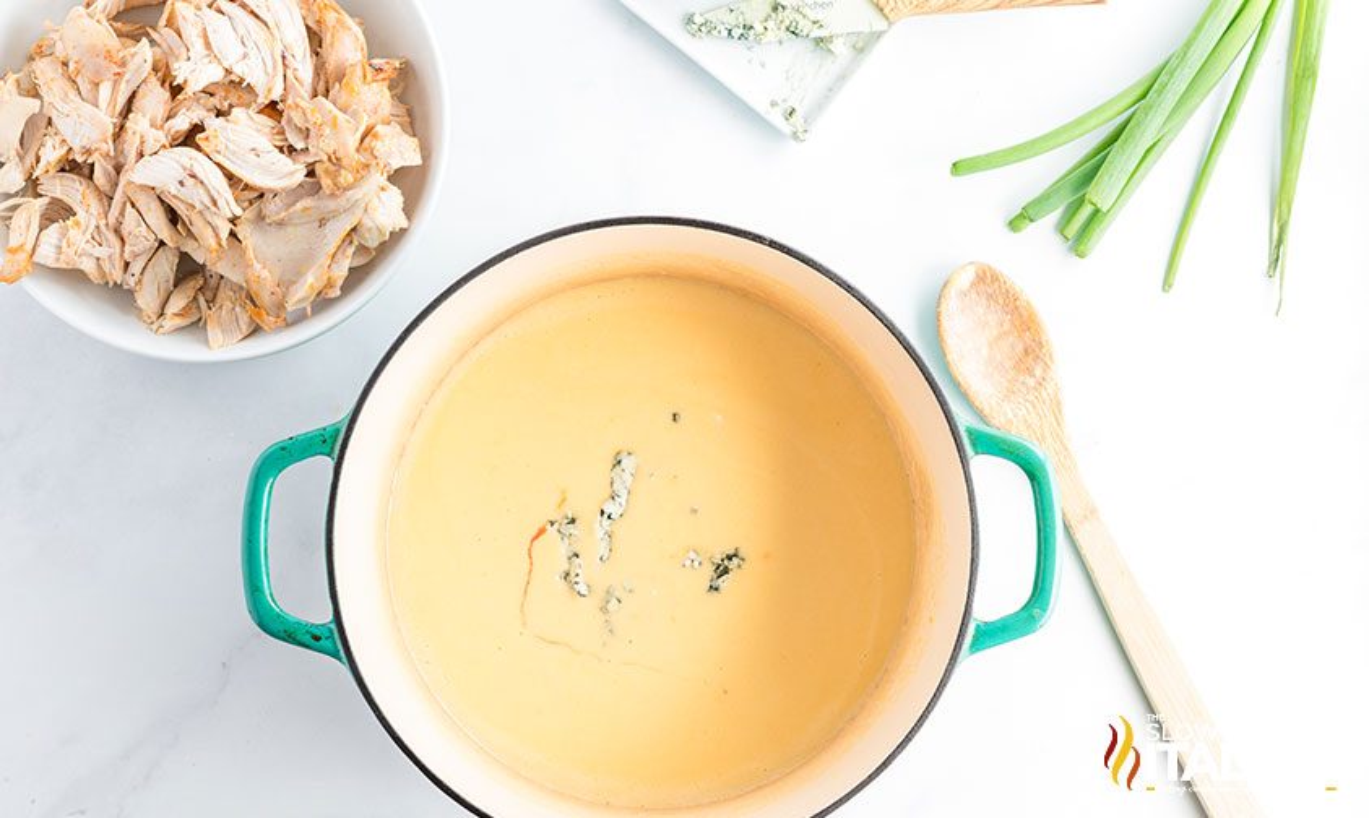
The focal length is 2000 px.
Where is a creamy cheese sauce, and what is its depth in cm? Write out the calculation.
Position in the image: (689, 544)
Opposite edges: (596, 802), (703, 281)
Size in pixels = √((703 - 596)² + (802 - 281)²) = 532 px
Actual size ≈ 21.9 cm
Depth = focal length · actual size / size in pixels = 2000 · 21.9 / 532 = 82.3 cm
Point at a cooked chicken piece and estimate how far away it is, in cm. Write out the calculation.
Position in the image: (299, 244)
Opposite edges: (252, 296), (371, 177)
Size in pixels = √((371 - 252)² + (296 - 177)²) = 168 px
Actual size ≈ 6.4 cm
Depth = focal length · actual size / size in pixels = 2000 · 6.4 / 168 = 76.2 cm
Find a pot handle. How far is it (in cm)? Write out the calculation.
Position in the image: (259, 531)
Opposite edges: (281, 638), (285, 440)
Size in pixels = √((285 - 281)² + (638 - 440)²) = 198 px
Actual size ≈ 7.6 cm
Depth = focal length · actual size / size in pixels = 2000 · 7.6 / 198 = 76.8 cm
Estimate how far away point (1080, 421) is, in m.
0.884
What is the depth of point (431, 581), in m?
0.821
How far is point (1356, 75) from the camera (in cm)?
90.7
